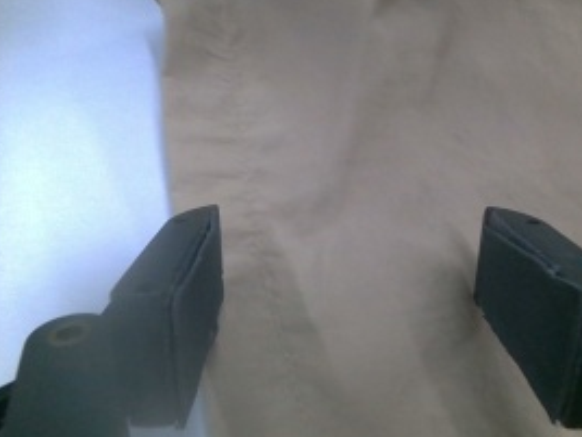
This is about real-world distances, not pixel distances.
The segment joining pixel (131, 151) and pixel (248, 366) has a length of 3.0 inches.
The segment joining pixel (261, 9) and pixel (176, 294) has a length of 4.5 inches.
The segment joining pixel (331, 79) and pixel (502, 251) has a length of 2.8 inches.
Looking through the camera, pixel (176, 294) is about 2.7 inches away.
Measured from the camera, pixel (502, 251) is 3.3 inches away.
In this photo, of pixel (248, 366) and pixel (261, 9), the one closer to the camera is pixel (248, 366).
